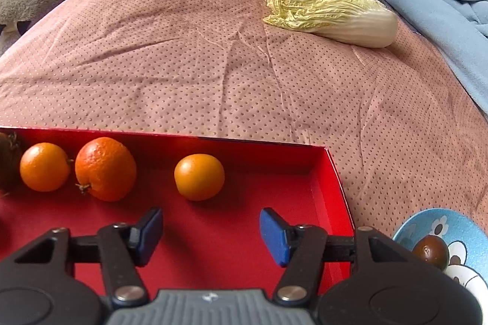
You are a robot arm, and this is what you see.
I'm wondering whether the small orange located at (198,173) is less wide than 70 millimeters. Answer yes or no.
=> yes
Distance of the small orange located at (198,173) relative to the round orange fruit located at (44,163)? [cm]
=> 10.0
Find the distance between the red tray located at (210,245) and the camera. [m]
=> 0.166
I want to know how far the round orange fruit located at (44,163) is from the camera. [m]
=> 0.155
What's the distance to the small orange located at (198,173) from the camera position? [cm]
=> 16.8
